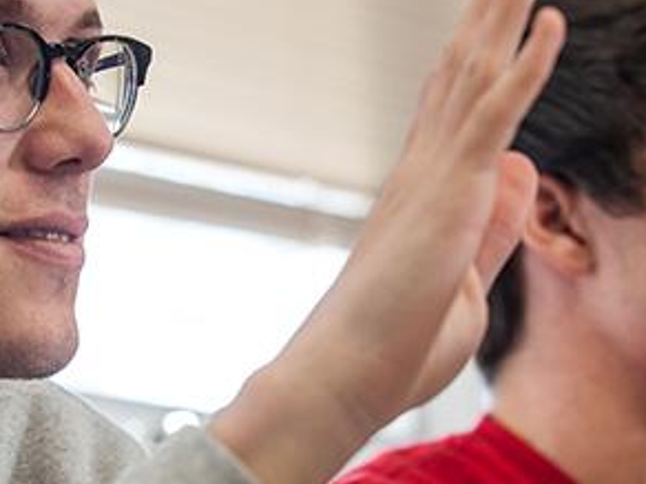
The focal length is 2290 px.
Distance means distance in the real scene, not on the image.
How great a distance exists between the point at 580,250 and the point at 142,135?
542mm

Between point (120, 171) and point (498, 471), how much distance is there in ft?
2.20

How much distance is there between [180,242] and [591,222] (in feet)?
2.03

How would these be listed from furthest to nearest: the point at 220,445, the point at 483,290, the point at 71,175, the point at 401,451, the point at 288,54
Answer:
1. the point at 288,54
2. the point at 401,451
3. the point at 71,175
4. the point at 483,290
5. the point at 220,445

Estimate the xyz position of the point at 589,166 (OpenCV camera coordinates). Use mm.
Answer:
(251, -71, 2164)

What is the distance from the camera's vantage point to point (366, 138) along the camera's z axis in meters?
2.72

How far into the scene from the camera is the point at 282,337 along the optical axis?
276 centimetres

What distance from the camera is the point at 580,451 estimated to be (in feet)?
6.88

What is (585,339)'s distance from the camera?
2158 millimetres

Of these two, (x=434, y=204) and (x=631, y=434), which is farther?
(x=631, y=434)

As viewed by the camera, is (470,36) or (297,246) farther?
(297,246)

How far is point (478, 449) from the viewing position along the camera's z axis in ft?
6.75

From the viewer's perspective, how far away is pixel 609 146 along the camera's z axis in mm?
2153

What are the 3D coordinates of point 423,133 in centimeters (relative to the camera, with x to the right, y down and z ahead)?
(5, -5, 105)

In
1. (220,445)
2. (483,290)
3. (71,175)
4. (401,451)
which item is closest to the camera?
(220,445)

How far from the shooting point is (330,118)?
2690mm

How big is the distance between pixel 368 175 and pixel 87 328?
0.40 metres

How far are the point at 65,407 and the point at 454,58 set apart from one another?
56 centimetres

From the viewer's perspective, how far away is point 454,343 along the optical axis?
1088 millimetres

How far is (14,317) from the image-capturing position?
4.20 ft

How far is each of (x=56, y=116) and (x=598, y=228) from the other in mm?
934

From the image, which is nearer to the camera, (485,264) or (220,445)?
(220,445)

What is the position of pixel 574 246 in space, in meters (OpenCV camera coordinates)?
(0.24, 0.00, 2.18)
